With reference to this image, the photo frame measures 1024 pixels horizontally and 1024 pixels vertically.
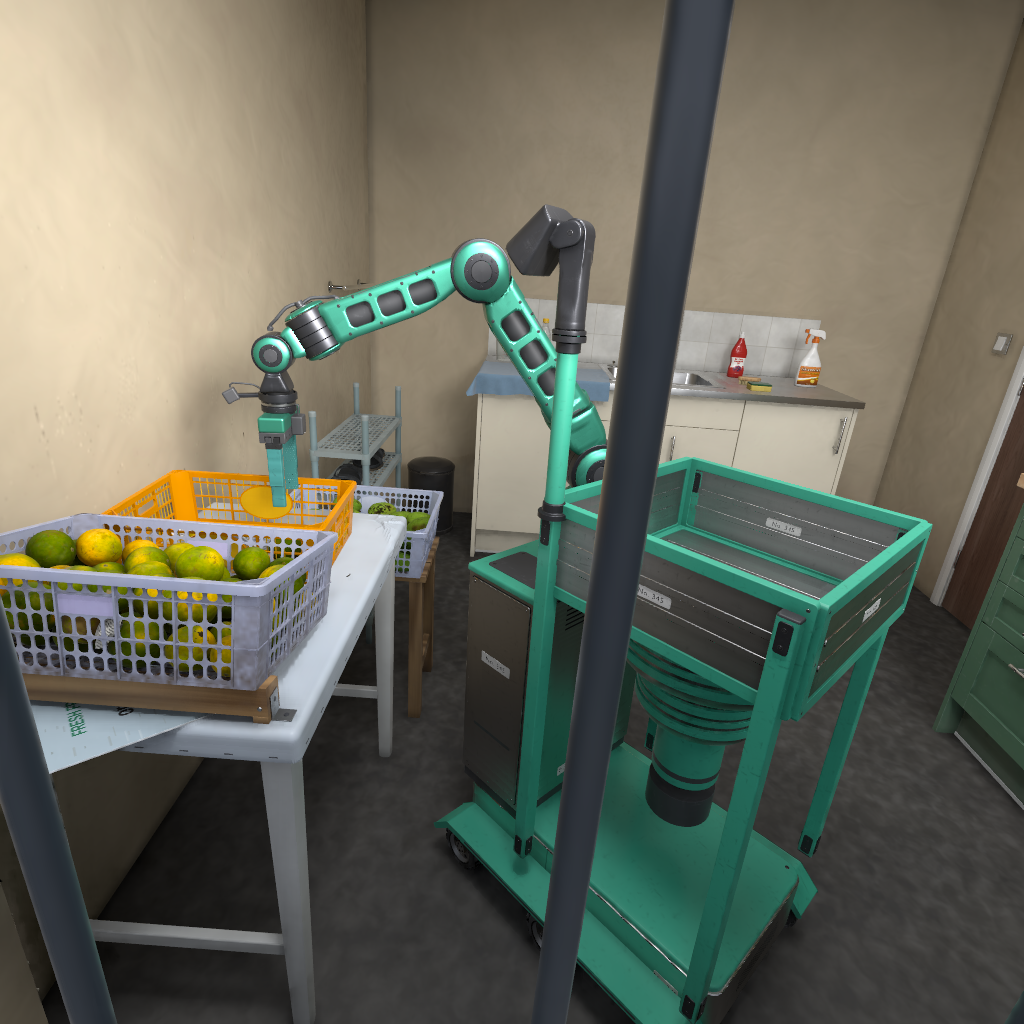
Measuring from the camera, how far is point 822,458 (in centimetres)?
281.8

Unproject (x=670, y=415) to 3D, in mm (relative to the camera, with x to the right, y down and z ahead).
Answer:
(715, -435, 2764)

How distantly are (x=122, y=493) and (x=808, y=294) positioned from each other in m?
3.132

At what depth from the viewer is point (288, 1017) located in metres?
1.163

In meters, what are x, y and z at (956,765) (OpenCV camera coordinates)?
(1.394, 0.795, 1.921)

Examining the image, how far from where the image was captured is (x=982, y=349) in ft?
9.051

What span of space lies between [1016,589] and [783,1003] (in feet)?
4.291

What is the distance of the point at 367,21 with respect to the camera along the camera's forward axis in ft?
8.976

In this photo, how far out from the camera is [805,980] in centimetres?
129.1

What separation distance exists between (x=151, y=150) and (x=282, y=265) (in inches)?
28.74

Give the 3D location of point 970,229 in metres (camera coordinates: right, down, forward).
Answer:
(2.165, -1.334, 2.892)

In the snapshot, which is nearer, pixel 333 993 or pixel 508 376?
pixel 333 993

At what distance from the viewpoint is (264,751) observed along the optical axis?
2.761ft

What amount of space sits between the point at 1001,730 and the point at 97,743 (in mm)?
2233

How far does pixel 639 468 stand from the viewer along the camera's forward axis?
121 millimetres

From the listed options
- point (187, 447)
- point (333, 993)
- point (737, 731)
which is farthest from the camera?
point (187, 447)

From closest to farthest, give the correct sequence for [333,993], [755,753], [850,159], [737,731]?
[755,753]
[737,731]
[333,993]
[850,159]

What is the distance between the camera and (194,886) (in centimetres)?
138.7

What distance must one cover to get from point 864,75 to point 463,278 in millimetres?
2834

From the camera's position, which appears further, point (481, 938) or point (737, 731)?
point (481, 938)

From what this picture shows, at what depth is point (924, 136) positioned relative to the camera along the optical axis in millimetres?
2837

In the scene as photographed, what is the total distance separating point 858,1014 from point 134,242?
2157 mm

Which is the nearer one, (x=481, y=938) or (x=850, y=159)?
(x=481, y=938)
